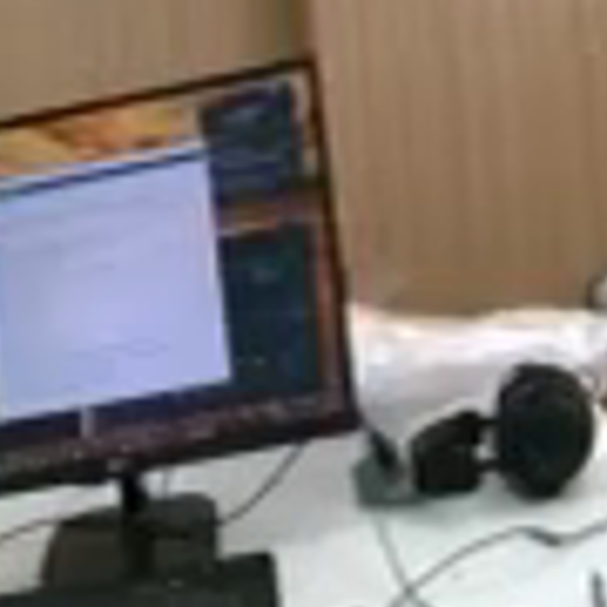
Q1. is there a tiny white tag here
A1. no

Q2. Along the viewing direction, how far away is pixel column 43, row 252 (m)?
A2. 1.02 meters

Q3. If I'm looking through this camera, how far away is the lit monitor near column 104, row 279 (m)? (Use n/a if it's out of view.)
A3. 1.02 meters

